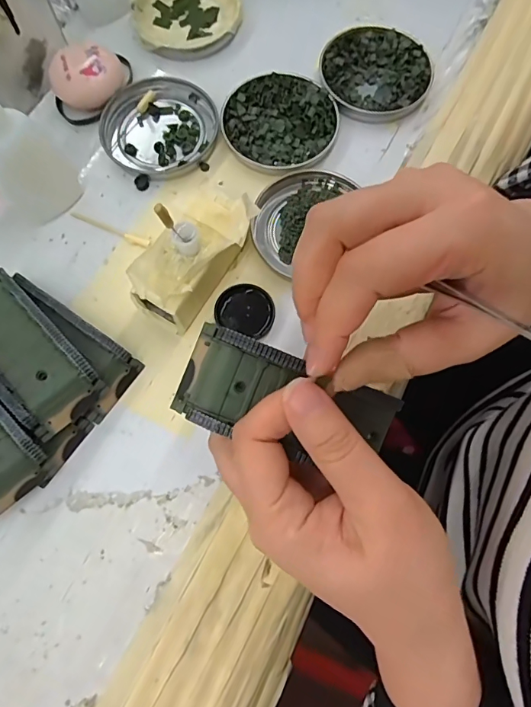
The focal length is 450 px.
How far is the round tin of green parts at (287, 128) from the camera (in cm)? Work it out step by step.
Edges: (221, 122), (338, 122)
Actual size ~ 8.1 cm
Apparent size = 338 - 221 = 117 px
Depth = focal length * actual size / apparent size = 450 * 8.1 / 117 = 31.2 cm
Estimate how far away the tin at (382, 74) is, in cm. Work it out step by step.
Edges: (319, 72), (432, 72)
Actual size ~ 8.1 cm
Apparent size = 432 - 319 = 113 px
Depth = focal length * actual size / apparent size = 450 * 8.1 / 113 = 32.3 cm
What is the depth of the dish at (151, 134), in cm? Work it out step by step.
Edges: (98, 128), (219, 128)
Actual size ~ 8.4 cm
Apparent size = 219 - 98 = 121 px
Depth = focal length * actual size / apparent size = 450 * 8.4 / 121 = 31.2 cm
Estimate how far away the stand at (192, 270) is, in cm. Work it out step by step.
Edges: (245, 194), (160, 319)
Actual size ~ 8.9 cm
Apparent size = sqrt((245 - 160)**2 + (319 - 194)**2) = 151 px
Depth = focal length * actual size / apparent size = 450 * 8.9 / 151 = 26.5 cm
